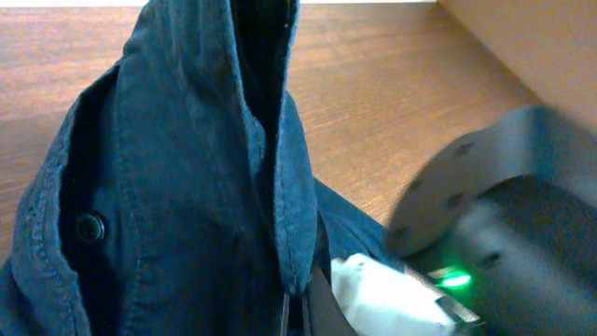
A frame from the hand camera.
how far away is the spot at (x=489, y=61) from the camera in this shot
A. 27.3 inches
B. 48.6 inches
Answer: A. 27.3 inches
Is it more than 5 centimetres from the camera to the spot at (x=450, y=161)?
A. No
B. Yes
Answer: B. Yes
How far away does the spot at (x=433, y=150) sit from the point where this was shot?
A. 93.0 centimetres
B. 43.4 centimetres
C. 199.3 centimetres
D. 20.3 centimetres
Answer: B. 43.4 centimetres
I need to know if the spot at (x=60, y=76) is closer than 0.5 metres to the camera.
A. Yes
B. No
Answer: A. Yes
